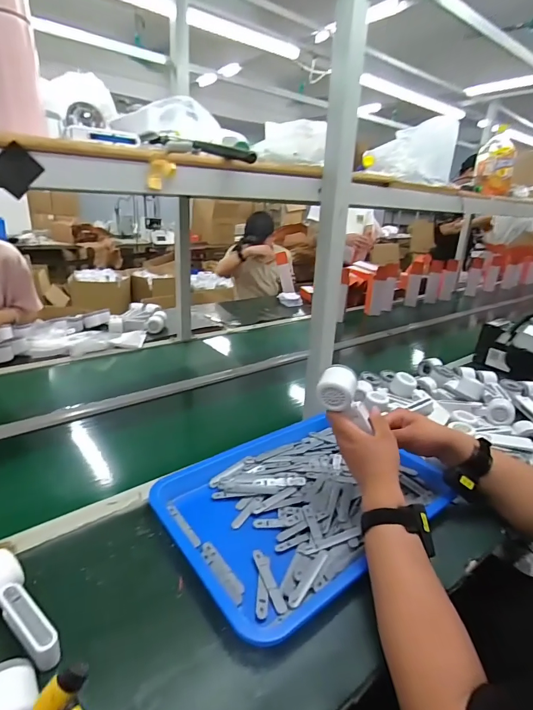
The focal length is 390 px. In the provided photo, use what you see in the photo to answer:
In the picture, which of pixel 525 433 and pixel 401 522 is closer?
pixel 401 522

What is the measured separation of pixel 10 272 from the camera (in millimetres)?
1325

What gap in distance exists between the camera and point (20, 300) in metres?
1.402

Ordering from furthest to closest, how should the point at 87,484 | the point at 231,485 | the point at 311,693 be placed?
the point at 87,484 > the point at 231,485 > the point at 311,693

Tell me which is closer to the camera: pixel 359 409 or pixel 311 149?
pixel 359 409

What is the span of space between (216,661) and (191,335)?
1.091 m

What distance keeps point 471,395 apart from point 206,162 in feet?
2.734

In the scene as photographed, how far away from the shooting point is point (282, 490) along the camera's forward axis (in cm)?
69.3

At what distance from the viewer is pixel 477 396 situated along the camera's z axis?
0.999 m

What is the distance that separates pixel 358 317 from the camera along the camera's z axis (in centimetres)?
205.7

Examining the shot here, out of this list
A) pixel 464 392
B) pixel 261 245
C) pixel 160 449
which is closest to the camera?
pixel 464 392

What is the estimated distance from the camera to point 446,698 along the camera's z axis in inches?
15.23

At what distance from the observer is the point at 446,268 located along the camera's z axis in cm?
229.0

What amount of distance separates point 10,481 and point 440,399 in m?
1.425

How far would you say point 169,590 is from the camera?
538mm

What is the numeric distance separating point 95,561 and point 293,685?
12.45 inches

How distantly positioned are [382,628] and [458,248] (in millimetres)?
2610

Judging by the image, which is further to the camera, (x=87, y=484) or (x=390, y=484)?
(x=87, y=484)

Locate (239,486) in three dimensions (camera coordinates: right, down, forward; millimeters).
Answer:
(-49, 234, 694)

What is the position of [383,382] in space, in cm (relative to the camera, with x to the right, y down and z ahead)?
(32.3, 7.7, 107.7)

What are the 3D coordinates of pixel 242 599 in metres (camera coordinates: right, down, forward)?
(-0.031, 0.323, 0.515)

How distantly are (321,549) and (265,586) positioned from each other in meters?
0.099

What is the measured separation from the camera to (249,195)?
0.797 meters
